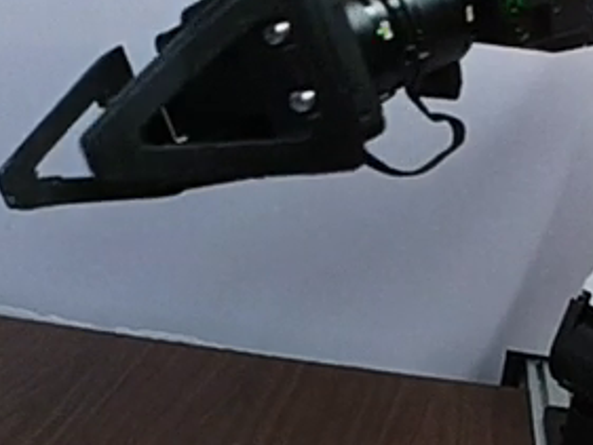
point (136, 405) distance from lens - 62.9 centimetres
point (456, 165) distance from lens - 70.5 centimetres
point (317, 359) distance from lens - 79.4 centimetres
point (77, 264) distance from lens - 84.5 centimetres
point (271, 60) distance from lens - 20.0 centimetres
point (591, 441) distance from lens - 49.7 centimetres
